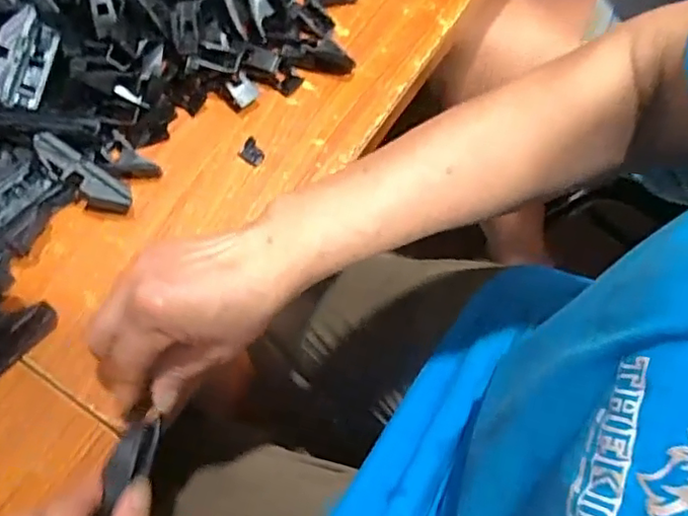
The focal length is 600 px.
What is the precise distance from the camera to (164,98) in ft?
1.447

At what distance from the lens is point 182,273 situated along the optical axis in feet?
1.022

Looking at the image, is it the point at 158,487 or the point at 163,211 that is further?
the point at 158,487

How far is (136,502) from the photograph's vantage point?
0.320 m

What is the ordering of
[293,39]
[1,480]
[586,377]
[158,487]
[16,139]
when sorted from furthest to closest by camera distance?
[158,487]
[293,39]
[16,139]
[1,480]
[586,377]

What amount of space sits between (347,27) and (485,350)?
27.7 centimetres

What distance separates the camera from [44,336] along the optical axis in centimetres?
37.5

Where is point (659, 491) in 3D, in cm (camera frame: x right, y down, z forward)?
(11.5, 8.6, 22.4)

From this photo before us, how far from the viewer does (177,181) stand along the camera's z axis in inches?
16.76

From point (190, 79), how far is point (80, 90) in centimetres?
7.9

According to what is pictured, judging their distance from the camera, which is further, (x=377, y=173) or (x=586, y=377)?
(x=377, y=173)

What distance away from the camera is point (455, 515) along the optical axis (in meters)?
0.409

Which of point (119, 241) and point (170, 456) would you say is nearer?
point (119, 241)

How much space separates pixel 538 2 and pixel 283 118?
30.8 centimetres

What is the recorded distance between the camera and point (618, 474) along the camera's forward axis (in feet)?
0.789

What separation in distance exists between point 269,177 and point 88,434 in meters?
0.210

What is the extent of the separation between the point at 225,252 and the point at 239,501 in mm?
259

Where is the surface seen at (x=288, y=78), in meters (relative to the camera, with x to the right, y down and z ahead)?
(-0.043, -0.133, 0.456)

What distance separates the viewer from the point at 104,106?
420 mm

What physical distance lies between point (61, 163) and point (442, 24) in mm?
302

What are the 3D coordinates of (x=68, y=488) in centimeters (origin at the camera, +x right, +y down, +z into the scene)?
(-16.7, 13.9, 33.9)

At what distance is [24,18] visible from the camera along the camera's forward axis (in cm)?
40.9

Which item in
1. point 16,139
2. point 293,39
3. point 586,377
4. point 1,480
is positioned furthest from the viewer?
point 293,39
